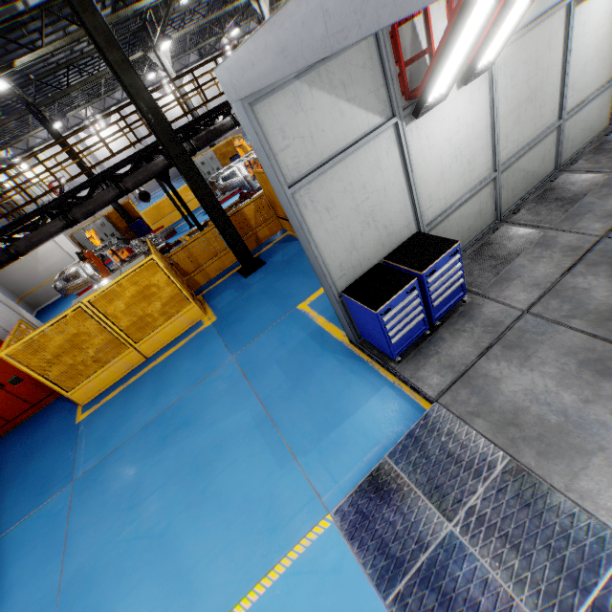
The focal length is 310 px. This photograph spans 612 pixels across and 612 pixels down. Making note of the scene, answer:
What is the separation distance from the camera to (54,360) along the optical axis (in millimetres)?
7488

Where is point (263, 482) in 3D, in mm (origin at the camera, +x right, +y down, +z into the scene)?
(-636, 2637, 4574)

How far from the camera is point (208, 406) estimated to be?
6.21 metres

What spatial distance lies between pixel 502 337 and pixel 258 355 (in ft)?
15.0

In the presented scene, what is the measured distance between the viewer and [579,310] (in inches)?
168

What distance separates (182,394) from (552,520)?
21.2 feet

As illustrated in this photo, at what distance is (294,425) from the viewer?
16.6 feet

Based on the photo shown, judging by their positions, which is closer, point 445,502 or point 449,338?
point 445,502

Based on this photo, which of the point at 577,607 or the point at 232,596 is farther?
the point at 232,596

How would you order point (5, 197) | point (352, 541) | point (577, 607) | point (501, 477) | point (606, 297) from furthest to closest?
point (5, 197)
point (606, 297)
point (352, 541)
point (501, 477)
point (577, 607)

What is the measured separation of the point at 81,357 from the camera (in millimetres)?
7773

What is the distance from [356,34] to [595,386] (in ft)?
14.2

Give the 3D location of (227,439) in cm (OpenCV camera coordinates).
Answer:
(-140, 237, 543)

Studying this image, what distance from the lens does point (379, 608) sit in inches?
122

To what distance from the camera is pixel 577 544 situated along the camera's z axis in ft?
9.04

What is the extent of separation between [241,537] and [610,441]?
4.47 meters

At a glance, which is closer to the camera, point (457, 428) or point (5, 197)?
point (457, 428)

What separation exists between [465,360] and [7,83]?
1631 cm

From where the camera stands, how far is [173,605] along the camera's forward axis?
389 centimetres

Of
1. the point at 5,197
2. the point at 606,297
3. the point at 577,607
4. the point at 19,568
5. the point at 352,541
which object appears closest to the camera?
the point at 577,607

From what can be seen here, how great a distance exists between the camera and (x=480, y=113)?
4977 millimetres

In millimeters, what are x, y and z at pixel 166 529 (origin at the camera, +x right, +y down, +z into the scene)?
(-2124, 3409, 4672)

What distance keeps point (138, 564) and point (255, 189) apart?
14.1m
